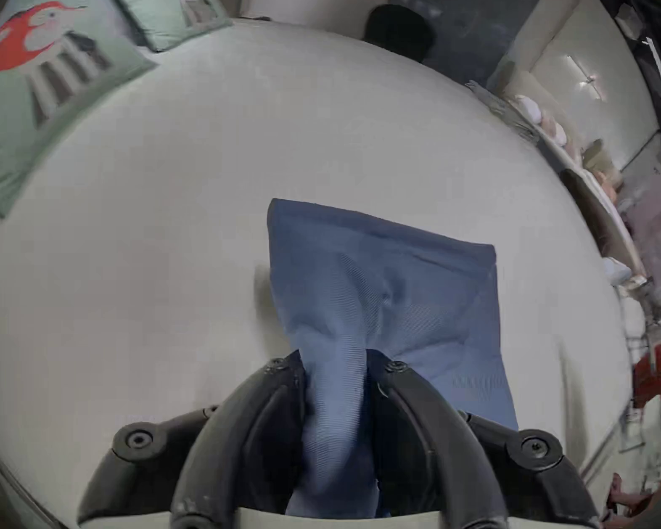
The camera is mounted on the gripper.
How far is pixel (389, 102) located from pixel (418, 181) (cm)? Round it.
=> approx. 24 cm
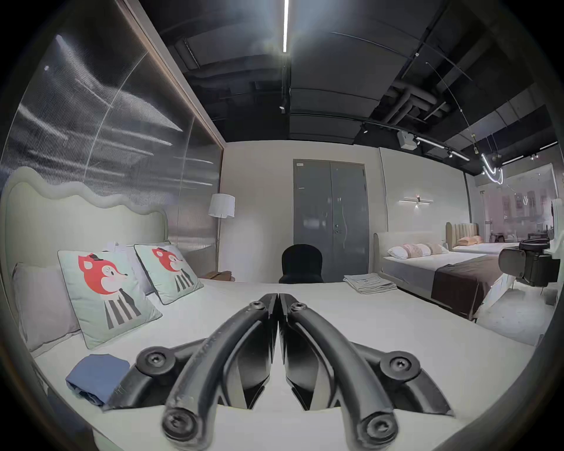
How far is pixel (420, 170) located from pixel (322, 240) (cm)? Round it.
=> approx. 302 cm
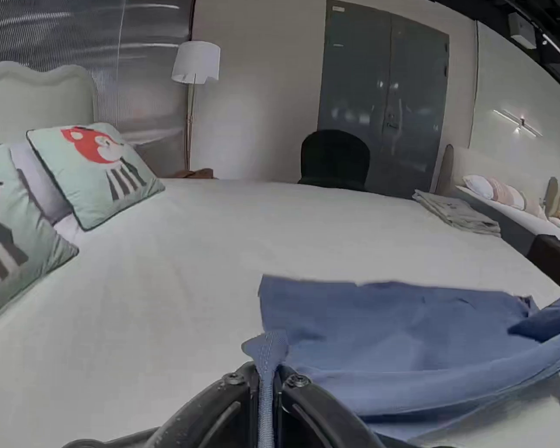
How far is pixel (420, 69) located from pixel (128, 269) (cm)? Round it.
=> approx. 310 cm
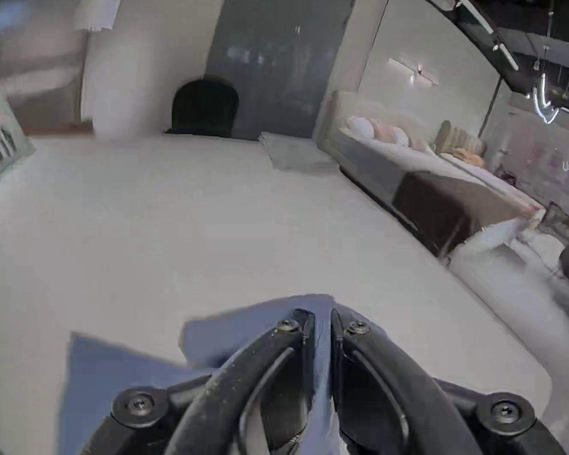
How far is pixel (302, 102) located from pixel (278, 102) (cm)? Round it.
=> approx. 30 cm
